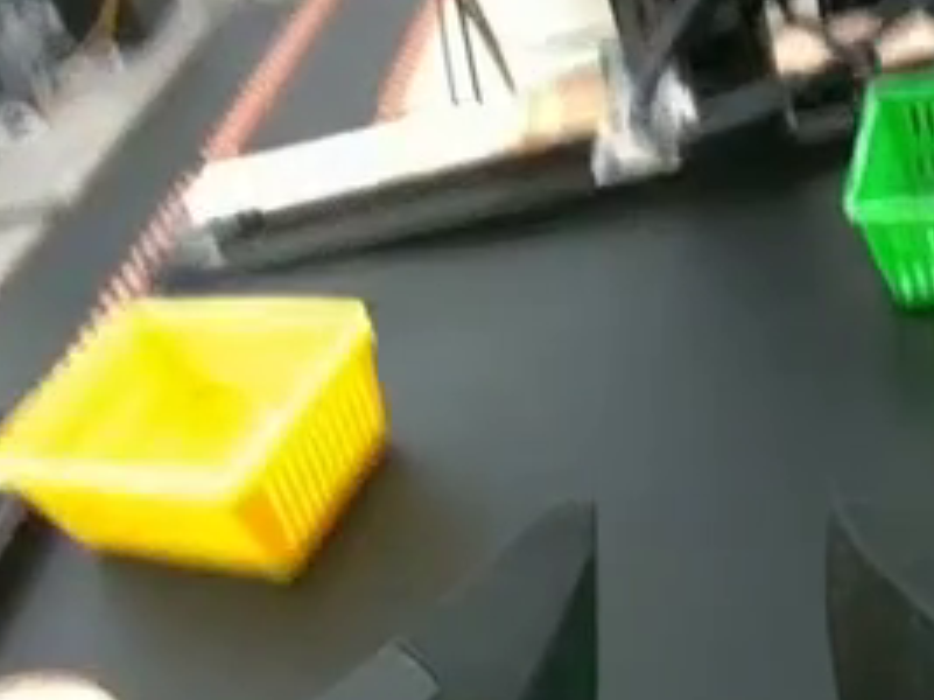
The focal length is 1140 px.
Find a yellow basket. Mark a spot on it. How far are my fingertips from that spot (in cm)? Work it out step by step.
Where the fingertips would meet: at (716, 548), depth ≈ 11.0 cm
Yellow basket: at (194, 442), depth ≈ 57.0 cm
Forward = object depth − fingertip depth = 57.0 − 11.0 = 46.0 cm
Right of the fingertips ≈ -22.0 cm
Down from the fingertips ≈ 2.7 cm
Total distance = √(forward² + right² + down²) = √(46.0² + (-22.0)² + 2.7²) = 51.1 cm
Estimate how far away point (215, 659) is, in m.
0.459
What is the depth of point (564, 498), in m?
0.480
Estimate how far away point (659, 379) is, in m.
0.524
